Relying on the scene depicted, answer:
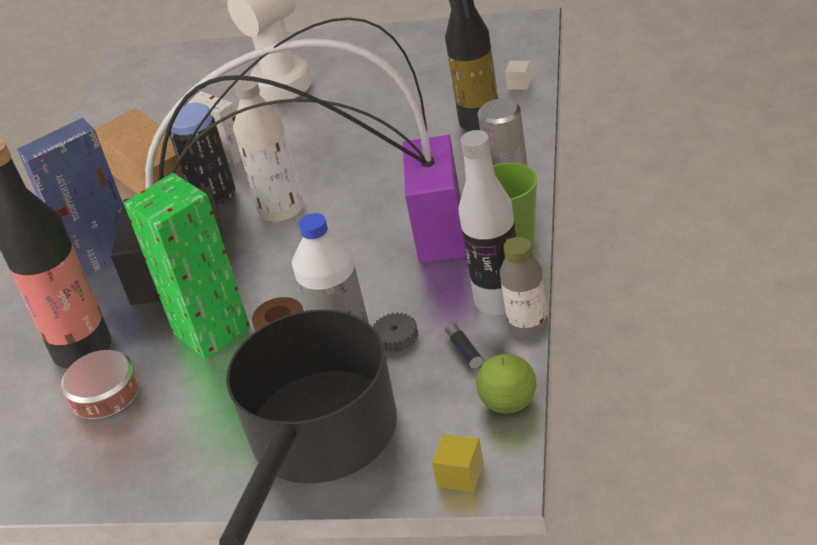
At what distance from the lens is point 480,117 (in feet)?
5.236

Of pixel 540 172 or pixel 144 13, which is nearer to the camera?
pixel 540 172

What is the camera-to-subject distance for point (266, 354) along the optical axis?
56.59 inches

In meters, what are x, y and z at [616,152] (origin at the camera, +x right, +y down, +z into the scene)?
(0.457, -0.265, 2.845)

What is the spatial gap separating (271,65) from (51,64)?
1.841 m

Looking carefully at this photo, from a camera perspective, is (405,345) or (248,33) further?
(248,33)

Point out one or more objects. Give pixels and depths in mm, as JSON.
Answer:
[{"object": "battery", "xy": [464, 346], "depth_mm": 1458}]

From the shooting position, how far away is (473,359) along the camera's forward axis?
4.734ft

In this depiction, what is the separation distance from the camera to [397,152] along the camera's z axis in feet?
5.899

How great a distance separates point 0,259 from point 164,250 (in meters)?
0.433

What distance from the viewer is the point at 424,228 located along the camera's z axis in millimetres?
1571

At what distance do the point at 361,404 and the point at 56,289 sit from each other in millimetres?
411

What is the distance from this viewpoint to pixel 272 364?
144.9 cm

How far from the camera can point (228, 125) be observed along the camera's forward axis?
1.804 m

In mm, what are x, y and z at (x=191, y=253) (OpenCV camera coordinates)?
(-244, -22, 1455)

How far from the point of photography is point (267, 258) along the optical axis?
1.665 metres

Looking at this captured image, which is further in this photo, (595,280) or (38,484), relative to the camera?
(595,280)

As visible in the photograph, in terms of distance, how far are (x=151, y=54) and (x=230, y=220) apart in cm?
51.4
